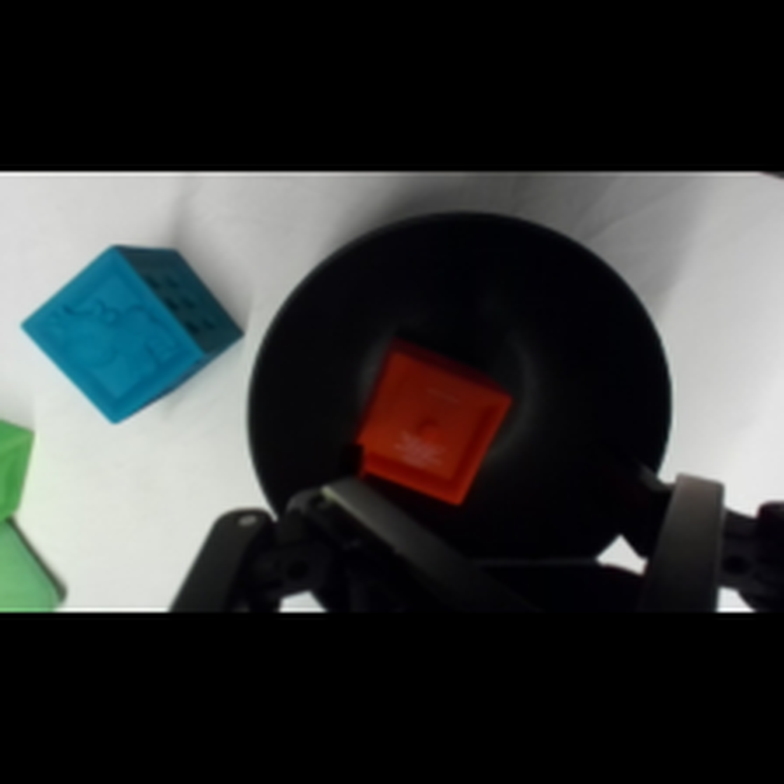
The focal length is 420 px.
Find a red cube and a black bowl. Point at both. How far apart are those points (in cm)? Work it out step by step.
Red cube: pixel (432, 425), depth ≈ 19.4 cm
Black bowl: pixel (551, 306), depth ≈ 20.3 cm
Gap in the image plane ≈ 8.1 cm
Depth gap = 20.3 − 19.4 = 0.9 cm
Straight-line distance = √(gap in the image plane² + depth gap²) = √(8.1² + 0.9²) = 8.1 cm
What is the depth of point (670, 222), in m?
0.215
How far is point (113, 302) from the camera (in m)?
0.175
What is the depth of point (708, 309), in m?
0.226
